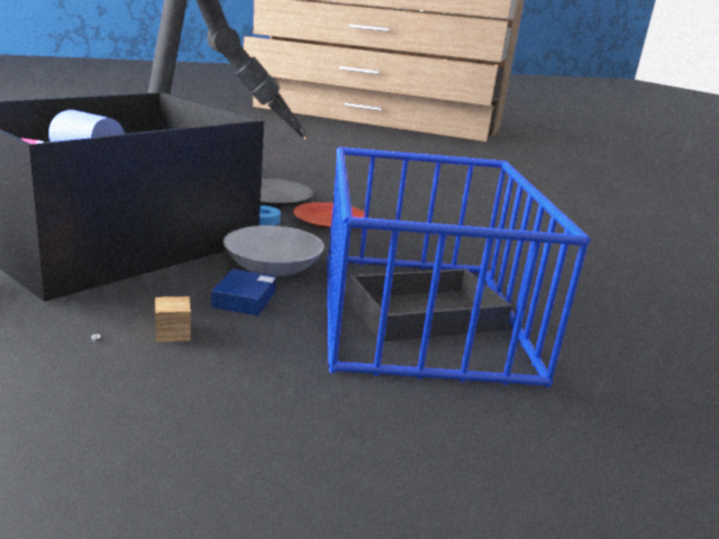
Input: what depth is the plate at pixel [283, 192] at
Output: 144.8 centimeters
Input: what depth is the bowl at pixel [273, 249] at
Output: 110.6 centimeters
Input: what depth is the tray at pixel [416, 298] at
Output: 100.5 centimeters
